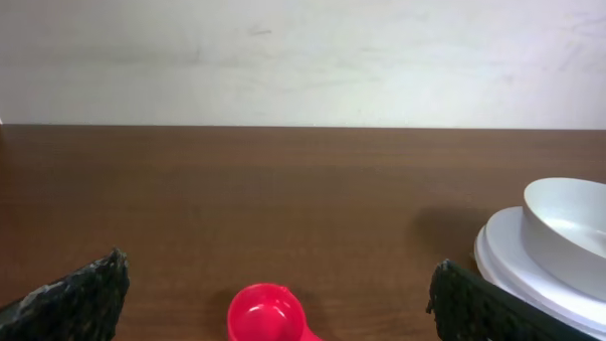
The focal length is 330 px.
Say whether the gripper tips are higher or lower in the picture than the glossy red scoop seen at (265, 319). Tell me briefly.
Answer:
In the picture, the gripper tips appear higher than the glossy red scoop seen at (265, 319).
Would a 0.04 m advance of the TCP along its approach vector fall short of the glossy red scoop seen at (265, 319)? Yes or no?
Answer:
Yes.
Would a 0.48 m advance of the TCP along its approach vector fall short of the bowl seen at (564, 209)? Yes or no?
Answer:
No.
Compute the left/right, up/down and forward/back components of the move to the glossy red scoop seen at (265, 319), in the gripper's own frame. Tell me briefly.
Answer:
Go 15 mm left, 160 mm down and 110 mm forward.
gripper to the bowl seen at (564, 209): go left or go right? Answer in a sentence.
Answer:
The side of the gripper that the bowl seen at (564, 209) is on is the right.
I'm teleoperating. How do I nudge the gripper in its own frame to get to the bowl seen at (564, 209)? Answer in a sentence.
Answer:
It's 274 mm right, 110 mm down and 192 mm forward in the gripper's frame.
